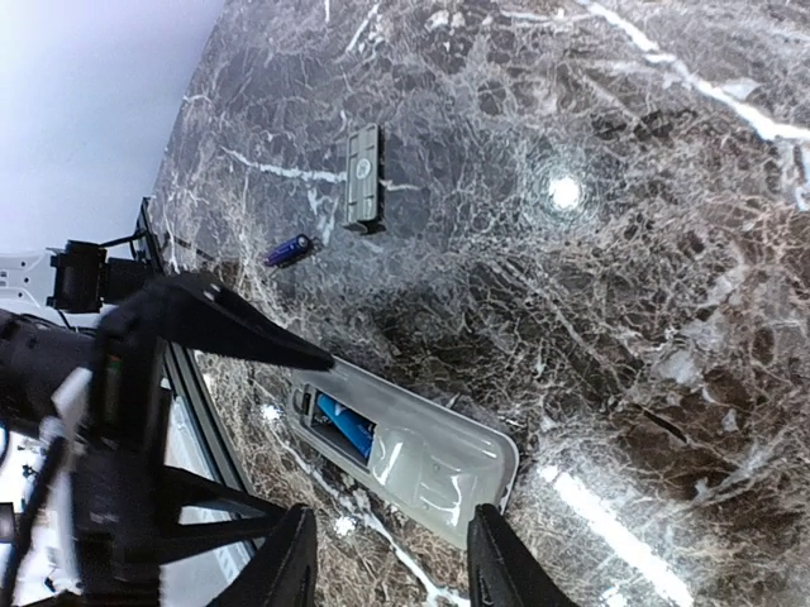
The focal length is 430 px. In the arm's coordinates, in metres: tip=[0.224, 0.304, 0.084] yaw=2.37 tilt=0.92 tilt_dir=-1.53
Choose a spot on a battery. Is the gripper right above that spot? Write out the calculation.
Battery: at (291, 252)
Spot straight below the gripper: (535, 463)
Offset right in the picture ≈ -0.153 m
Offset up in the picture ≈ 0.105 m
Picture right, in the arm's axes = (cos(yaw), sin(yaw)) = (cos(2.37), sin(2.37)) = (-0.717, 0.697)
Picture up, in the arm's axes = (-sin(yaw), cos(yaw)) = (-0.697, -0.717)
Move = offset right × picture right + offset up × picture up = -0.153 × (-0.717, 0.697) + 0.105 × (-0.697, -0.717) = (0.037, -0.182) m
New position = tip + move = (0.224, 0.304) + (0.037, -0.182) = (0.261, 0.122) m
Length of the move = √(0.037² + (-0.182)²) = 0.186 m
Lined up (within 0.02 m)? 0.186 ≥ 0.02, so no
